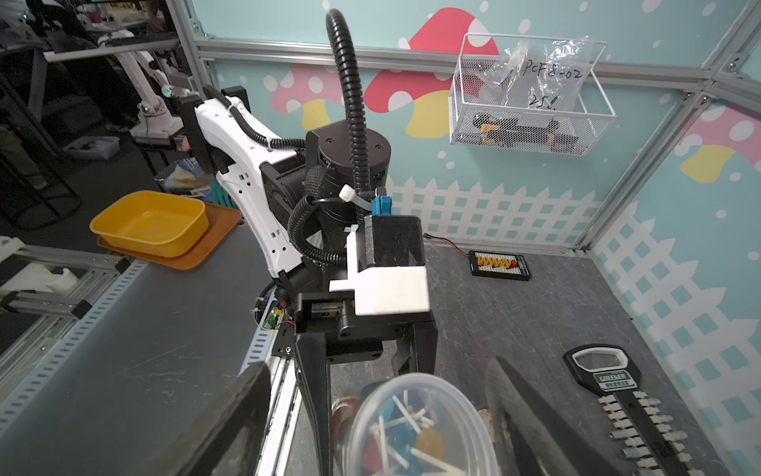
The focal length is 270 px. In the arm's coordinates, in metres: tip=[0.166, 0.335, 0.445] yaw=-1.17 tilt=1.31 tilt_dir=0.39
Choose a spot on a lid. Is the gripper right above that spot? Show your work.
Lid: at (420, 425)
Where the gripper would land: (373, 402)
Offset right in the picture ~ 0.020 m
Offset up in the picture ~ -0.003 m
Picture right, in the arm's axes = (cos(yaw), sin(yaw)) = (cos(-1.17), sin(-1.17)) = (0.390, -0.921)
Picture up, in the arm's axes = (-sin(yaw), cos(yaw)) = (0.921, 0.390)
Move = offset right * picture right + offset up * picture up = 0.020 * (0.390, -0.921) + (-0.003) * (0.921, 0.390) = (0.005, -0.020) m
New position = tip + move = (0.166, 0.335) + (0.005, -0.020) = (0.171, 0.315) m
Length of the move = sqrt(0.005**2 + (-0.020)**2) = 0.021 m
Lined up (within 0.02 m)? 0.021 >= 0.02, so no
